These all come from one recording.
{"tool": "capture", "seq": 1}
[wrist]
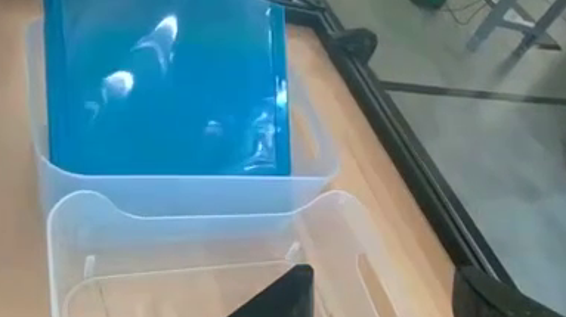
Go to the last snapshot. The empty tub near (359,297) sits 11.7 in from the gripper's fingertips.
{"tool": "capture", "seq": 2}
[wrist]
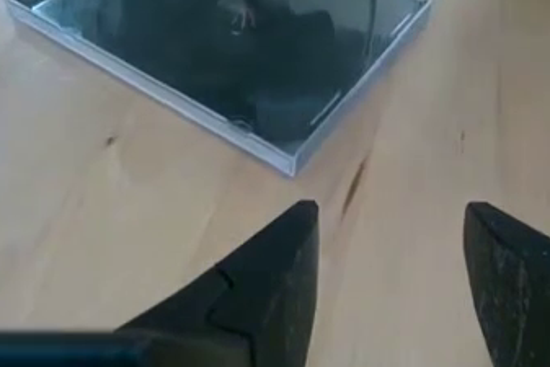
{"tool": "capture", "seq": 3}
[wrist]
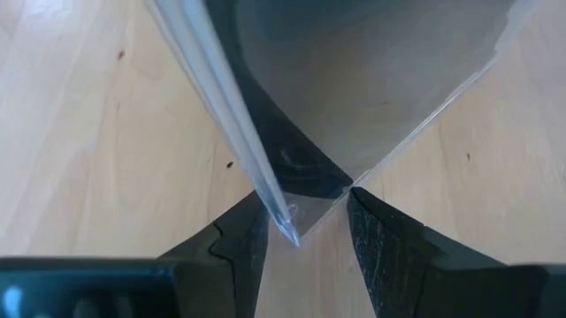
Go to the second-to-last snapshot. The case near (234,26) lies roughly 6.3 in from the fingertips.
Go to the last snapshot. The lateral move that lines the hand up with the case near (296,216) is 0.2 in left.
